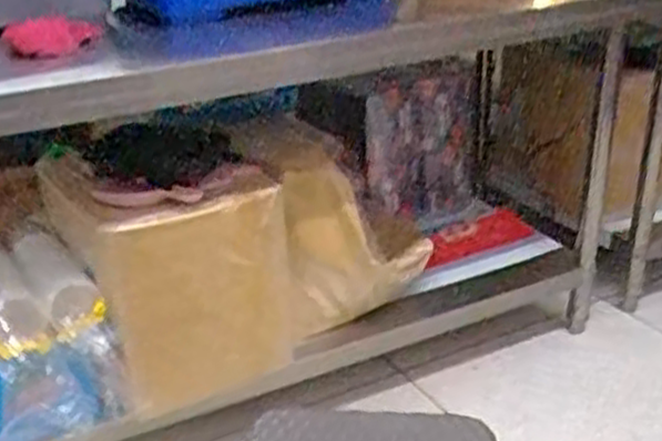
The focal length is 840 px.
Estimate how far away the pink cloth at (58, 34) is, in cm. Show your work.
Edges: (1, 35), (102, 35)
True size ≈ 16.0 cm
Size in pixels = 102 − 1 = 101 px
Depth = focal length × true size ÷ size in pixels = 840 × 16.0 ÷ 101 = 133.1 cm
